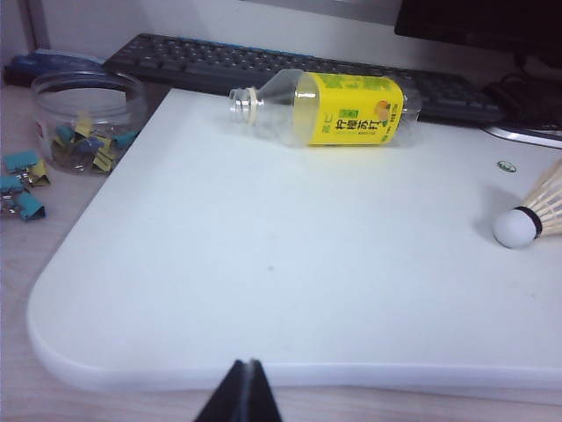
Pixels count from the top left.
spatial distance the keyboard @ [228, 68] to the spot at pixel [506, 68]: 0.383 meters
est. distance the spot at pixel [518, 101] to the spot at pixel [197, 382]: 0.488 meters
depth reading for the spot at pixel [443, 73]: 0.539 meters
